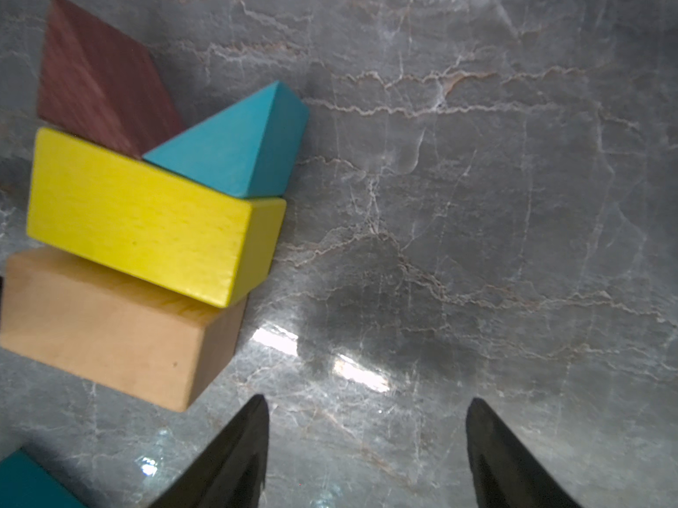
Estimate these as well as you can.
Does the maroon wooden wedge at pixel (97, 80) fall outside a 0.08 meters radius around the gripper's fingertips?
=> Yes
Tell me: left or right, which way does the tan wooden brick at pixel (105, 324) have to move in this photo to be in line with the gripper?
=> Right
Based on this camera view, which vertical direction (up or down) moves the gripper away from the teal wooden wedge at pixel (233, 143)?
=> Down
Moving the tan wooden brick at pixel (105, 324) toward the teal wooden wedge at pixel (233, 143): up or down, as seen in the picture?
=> Up
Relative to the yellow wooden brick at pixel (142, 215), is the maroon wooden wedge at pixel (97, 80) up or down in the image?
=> Up
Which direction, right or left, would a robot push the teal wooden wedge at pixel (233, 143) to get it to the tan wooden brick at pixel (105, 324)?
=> Left
